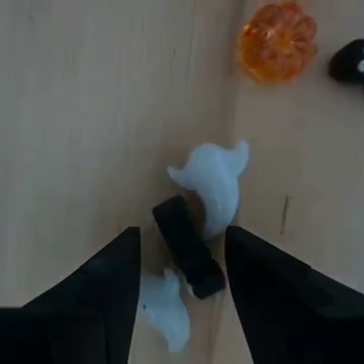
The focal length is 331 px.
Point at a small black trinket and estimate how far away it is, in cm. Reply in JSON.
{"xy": [188, 248], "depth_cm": 10.4}
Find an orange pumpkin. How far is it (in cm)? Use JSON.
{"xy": [276, 40], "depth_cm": 10.1}
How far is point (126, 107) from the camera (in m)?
0.11
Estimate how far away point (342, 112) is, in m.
0.11
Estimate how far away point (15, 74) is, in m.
0.11
